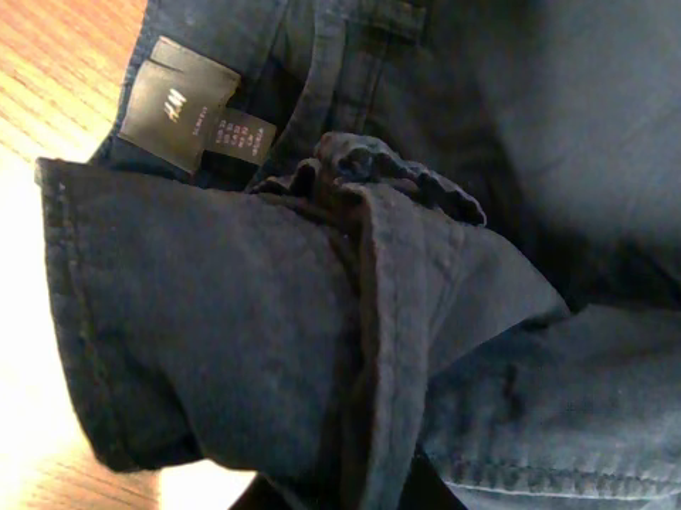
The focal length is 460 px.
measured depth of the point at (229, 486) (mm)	207
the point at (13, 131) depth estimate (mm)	159
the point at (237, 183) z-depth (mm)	164
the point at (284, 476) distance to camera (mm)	62
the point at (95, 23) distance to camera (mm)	157
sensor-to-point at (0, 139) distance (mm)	159
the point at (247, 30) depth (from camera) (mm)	160
